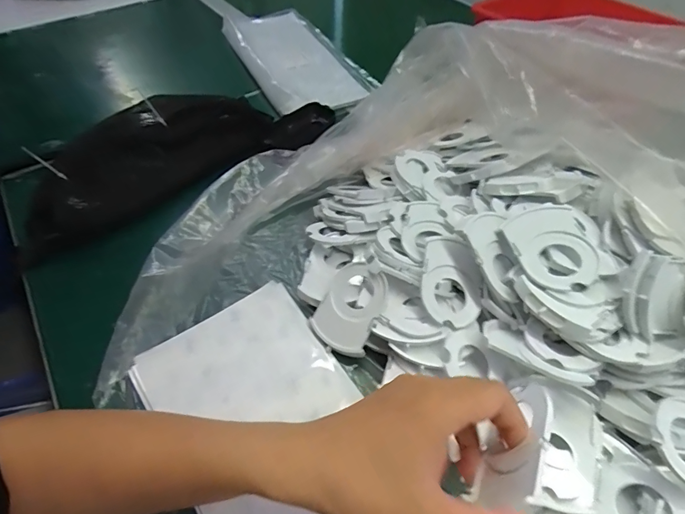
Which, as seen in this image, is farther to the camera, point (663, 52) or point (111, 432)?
point (663, 52)

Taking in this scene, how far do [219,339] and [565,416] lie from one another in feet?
0.919

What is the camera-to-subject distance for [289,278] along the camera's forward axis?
0.412 metres

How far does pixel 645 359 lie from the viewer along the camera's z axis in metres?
0.285

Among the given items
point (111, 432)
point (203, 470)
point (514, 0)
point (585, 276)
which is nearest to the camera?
point (203, 470)

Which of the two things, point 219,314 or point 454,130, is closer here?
point 219,314

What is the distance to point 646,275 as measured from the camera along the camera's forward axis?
0.948ft

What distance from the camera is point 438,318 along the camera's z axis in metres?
0.333

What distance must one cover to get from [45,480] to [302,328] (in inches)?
7.88

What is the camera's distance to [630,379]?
29.4 cm

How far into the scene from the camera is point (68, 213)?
0.444 m

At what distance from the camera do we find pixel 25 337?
4.140 ft

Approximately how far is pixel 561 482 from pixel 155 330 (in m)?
0.338

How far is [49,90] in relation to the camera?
2.522 ft

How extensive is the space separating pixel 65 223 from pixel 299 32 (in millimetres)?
520

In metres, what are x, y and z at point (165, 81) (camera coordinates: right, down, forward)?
(-0.395, -0.393, 0.911)

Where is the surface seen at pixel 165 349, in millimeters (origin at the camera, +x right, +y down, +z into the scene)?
(-154, 81, 355)

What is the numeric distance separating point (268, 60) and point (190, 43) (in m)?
0.359

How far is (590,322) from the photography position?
0.286 m

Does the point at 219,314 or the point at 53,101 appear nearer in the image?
the point at 219,314

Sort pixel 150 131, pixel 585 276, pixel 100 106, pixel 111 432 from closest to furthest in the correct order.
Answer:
pixel 111 432 < pixel 585 276 < pixel 150 131 < pixel 100 106

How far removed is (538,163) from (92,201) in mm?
464

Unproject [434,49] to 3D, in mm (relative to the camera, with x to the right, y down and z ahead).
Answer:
(108, -242, 474)
